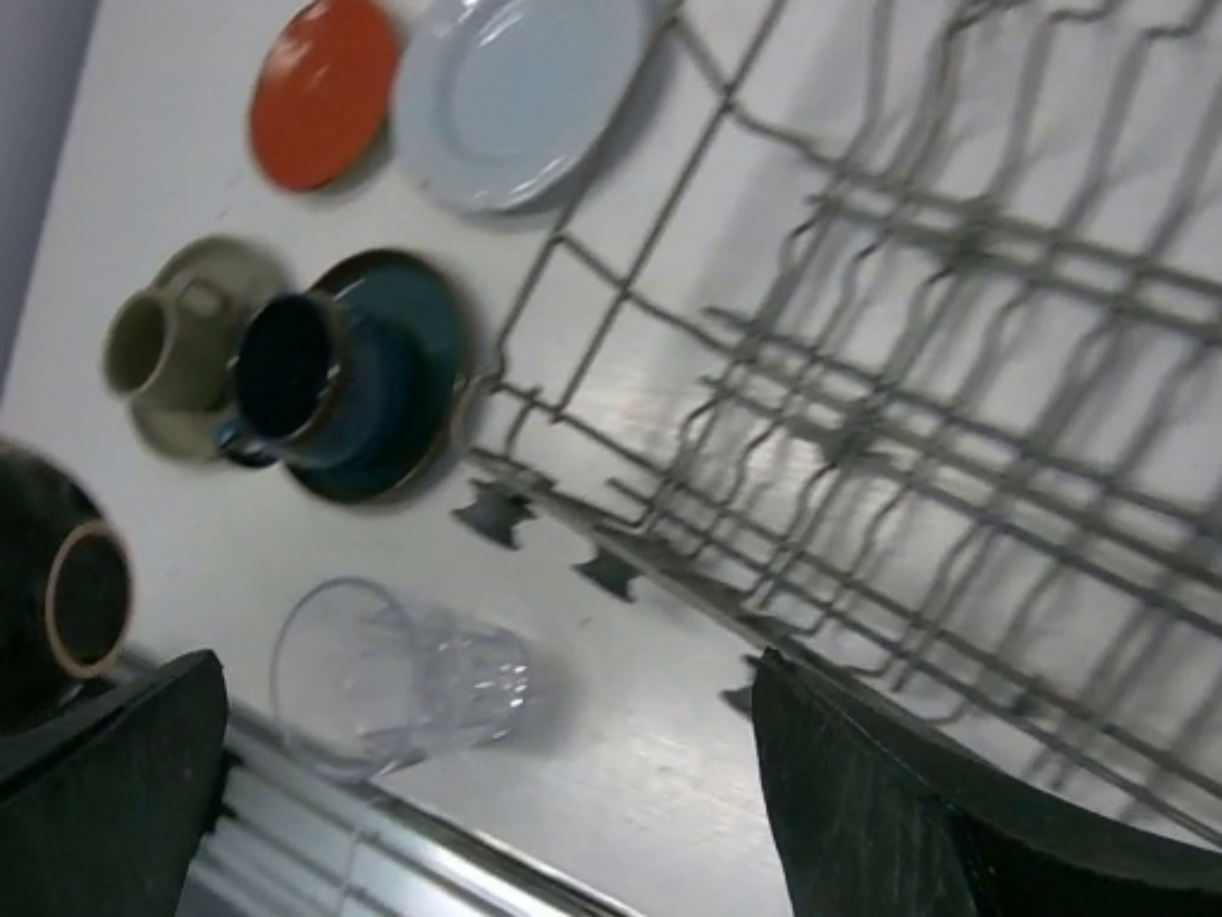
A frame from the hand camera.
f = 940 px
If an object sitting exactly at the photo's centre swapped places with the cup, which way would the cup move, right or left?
right
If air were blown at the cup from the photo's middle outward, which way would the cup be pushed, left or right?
left
